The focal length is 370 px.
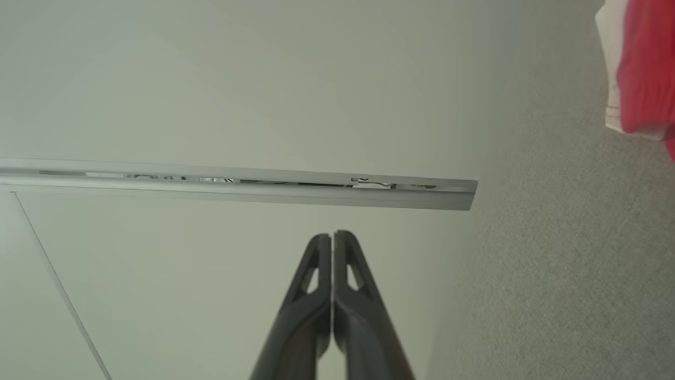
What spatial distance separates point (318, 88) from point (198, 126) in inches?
9.31

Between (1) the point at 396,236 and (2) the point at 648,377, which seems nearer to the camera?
(2) the point at 648,377

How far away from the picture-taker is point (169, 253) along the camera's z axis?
0.84 metres

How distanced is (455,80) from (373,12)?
0.18 meters

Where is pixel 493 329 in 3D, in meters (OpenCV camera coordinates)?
(0.136, 0.123, 0.322)

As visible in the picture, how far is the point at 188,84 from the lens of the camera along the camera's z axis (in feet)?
2.16

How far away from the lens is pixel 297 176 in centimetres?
76.1

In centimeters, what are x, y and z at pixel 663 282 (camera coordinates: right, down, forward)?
(14.5, 4.1, 16.2)

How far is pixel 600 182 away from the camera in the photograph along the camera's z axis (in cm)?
20.6

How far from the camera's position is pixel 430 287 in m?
0.90

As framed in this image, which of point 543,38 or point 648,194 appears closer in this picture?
point 648,194

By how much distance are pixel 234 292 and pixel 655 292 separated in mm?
869

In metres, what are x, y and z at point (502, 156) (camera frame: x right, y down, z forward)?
(0.148, -0.030, 0.341)

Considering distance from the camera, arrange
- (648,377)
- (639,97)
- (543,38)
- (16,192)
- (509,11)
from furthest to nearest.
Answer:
1. (16,192)
2. (509,11)
3. (543,38)
4. (648,377)
5. (639,97)

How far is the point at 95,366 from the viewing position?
3.197 ft

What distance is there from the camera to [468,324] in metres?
0.39

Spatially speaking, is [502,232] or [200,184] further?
[200,184]

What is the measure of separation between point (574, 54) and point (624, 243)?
12.6 cm

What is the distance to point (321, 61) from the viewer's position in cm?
64.6

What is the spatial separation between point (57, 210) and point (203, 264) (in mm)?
318

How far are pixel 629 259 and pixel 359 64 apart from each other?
0.54 meters

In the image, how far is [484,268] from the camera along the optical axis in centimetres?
35.4

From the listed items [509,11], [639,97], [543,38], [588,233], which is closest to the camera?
[639,97]
